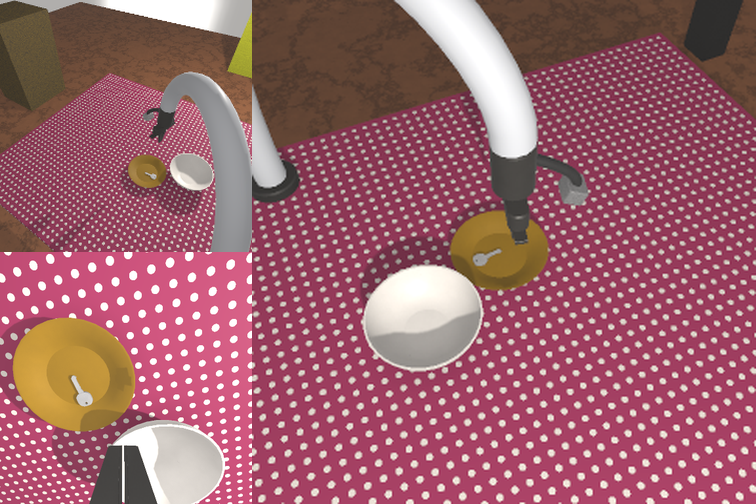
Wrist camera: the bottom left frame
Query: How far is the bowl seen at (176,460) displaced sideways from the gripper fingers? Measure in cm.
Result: 9.2 cm to the right
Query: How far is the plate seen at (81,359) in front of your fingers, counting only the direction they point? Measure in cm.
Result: 13.8 cm
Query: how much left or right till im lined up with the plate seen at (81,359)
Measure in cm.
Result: 5.5 cm to the left
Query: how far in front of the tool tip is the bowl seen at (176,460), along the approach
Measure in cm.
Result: 13.3 cm
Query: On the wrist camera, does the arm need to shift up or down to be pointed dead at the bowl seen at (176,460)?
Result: down
